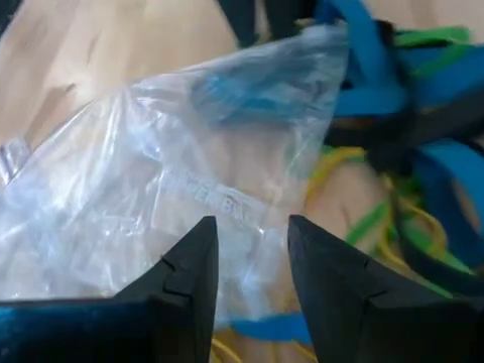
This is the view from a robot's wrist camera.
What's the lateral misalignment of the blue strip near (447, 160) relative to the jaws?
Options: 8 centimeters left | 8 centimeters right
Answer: 8 centimeters right
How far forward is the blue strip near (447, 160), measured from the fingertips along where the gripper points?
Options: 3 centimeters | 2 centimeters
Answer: 3 centimeters
